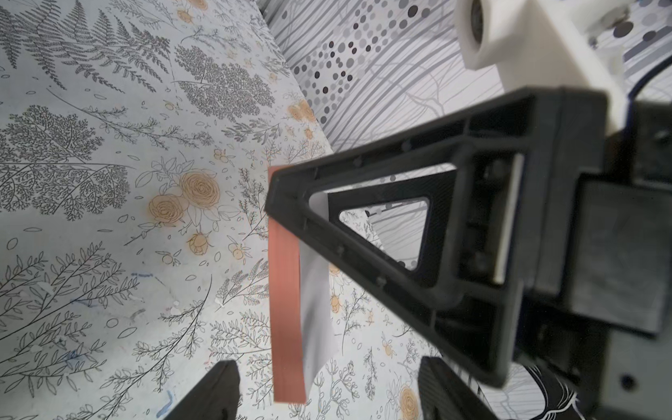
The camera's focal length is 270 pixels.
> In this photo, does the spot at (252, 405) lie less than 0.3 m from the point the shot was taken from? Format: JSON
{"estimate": true}
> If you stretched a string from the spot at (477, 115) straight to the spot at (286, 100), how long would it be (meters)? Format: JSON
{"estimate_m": 0.441}
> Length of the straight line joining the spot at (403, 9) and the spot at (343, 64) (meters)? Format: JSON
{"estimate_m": 0.128}
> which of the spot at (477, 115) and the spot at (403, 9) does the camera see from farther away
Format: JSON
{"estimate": "spot at (403, 9)"}
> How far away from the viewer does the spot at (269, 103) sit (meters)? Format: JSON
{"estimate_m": 0.425}
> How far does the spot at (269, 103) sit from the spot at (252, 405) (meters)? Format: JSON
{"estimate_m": 0.369}
